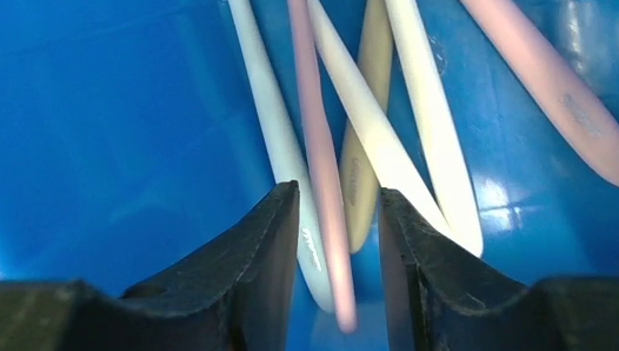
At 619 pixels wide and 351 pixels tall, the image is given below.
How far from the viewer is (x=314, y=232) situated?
189 millimetres

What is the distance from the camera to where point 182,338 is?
5.0 cm

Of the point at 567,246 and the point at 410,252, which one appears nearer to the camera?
the point at 410,252

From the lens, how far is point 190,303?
6.7cm

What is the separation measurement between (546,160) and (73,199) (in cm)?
14.1

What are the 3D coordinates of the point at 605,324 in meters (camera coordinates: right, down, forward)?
(0.019, 0.010, 0.032)

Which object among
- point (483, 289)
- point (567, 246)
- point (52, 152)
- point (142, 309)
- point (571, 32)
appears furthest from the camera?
point (567, 246)

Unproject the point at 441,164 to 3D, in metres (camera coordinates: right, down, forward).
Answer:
(0.043, -0.004, 0.162)

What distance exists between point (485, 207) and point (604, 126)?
1.90 inches

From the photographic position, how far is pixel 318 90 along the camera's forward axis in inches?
6.18

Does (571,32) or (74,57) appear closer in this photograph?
(74,57)

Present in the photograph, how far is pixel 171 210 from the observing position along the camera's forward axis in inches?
5.25

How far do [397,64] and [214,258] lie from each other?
0.10m

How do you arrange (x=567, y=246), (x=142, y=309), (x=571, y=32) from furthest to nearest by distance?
(x=567, y=246) → (x=571, y=32) → (x=142, y=309)

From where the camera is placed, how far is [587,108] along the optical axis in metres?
0.15

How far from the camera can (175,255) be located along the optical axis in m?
0.13

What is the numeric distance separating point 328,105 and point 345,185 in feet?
0.10

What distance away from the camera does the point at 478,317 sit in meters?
0.04

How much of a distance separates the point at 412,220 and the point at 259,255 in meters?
0.04

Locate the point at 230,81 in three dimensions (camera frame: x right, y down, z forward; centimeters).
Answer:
(-2.6, -3.2, 17.2)

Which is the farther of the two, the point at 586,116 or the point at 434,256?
the point at 586,116

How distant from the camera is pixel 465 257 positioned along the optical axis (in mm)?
90

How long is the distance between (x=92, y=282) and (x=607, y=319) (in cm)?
9.9
